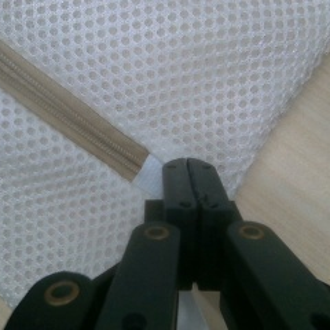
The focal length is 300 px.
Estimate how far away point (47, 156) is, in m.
0.11
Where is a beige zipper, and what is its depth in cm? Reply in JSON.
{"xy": [39, 103], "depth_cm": 11.7}
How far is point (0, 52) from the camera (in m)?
0.12
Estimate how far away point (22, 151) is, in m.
0.11
